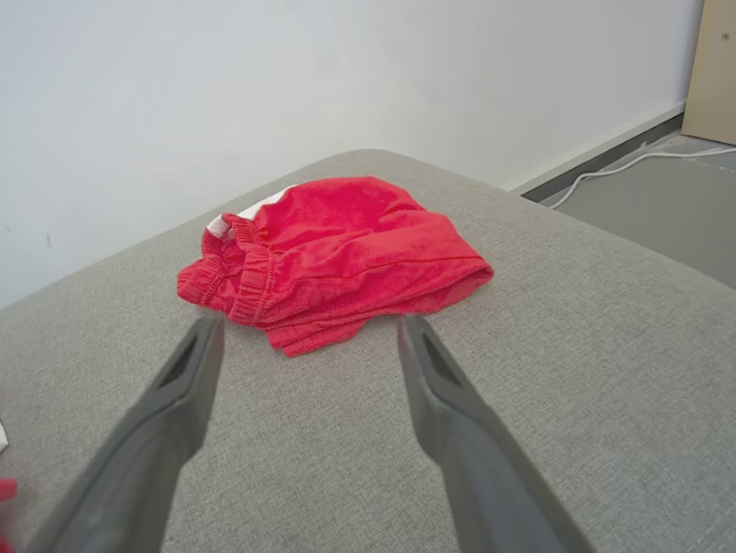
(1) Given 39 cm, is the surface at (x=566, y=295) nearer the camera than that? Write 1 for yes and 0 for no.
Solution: 1
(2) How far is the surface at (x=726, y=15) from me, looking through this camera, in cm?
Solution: ~91.3 cm
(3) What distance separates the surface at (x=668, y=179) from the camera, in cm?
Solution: ~97.1 cm
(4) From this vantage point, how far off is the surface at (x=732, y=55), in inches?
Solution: ~36.9 in
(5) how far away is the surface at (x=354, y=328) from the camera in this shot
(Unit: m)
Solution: ~0.260 m
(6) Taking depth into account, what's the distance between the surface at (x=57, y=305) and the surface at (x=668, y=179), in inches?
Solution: ~44.2 in
